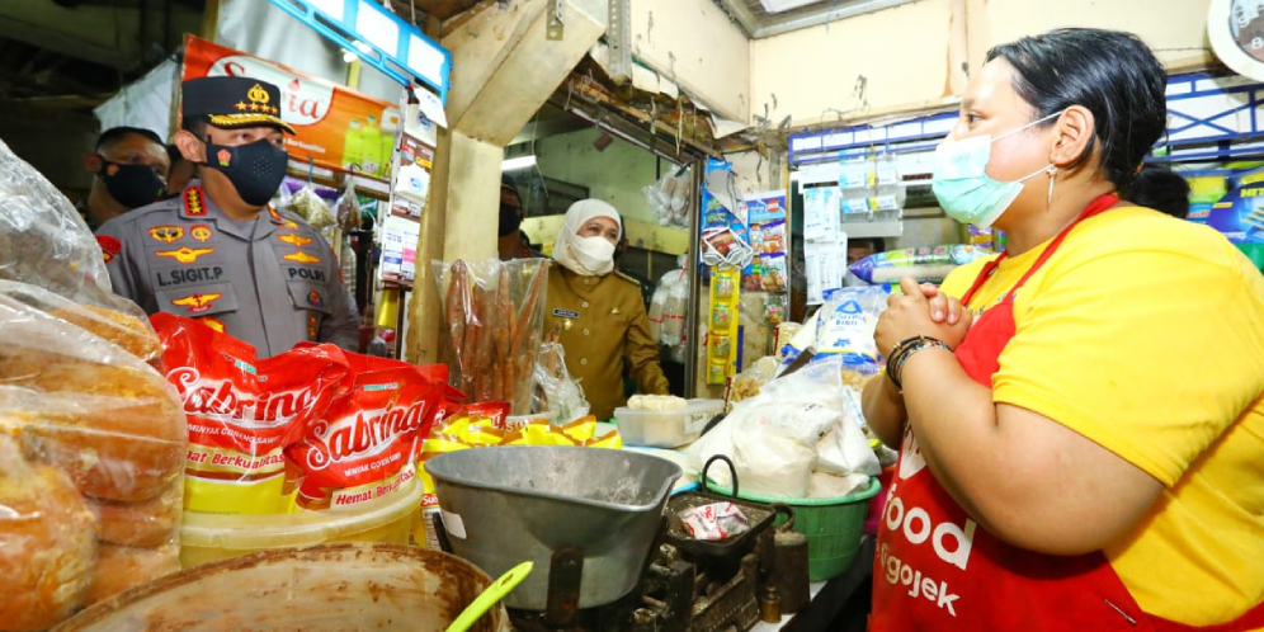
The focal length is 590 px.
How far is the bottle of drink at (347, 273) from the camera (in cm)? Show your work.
Endpoints: (348, 243), (351, 294)
Real span: about 25.0 cm
Apparent span = sqrt((351 - 348)^2 + (294 - 243)^2) = 51 px
Distance = focal length * real span / apparent span = 590 * 25.0 / 51 = 289.2 cm
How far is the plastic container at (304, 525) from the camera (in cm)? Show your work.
Endpoints: (179, 536), (421, 510)
Real span: about 30.8 cm
Apparent span = sqrt((421 - 179)^2 + (536 - 510)^2) = 243 px
Distance = focal length * real span / apparent span = 590 * 30.8 / 243 = 74.8 cm
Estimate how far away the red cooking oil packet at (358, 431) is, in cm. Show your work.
Endpoints: (296, 504), (446, 368)
Real span: about 29.9 cm
Apparent span = sqrt((446 - 296)^2 + (504 - 368)^2) = 202 px
Distance = focal length * real span / apparent span = 590 * 29.9 / 202 = 87.3 cm
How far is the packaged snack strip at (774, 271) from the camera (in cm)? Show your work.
Endpoints: (776, 255), (776, 292)
Real span: about 24.1 cm
Apparent span = 292 - 255 = 37 px
Distance = focal length * real span / apparent span = 590 * 24.1 / 37 = 384.3 cm
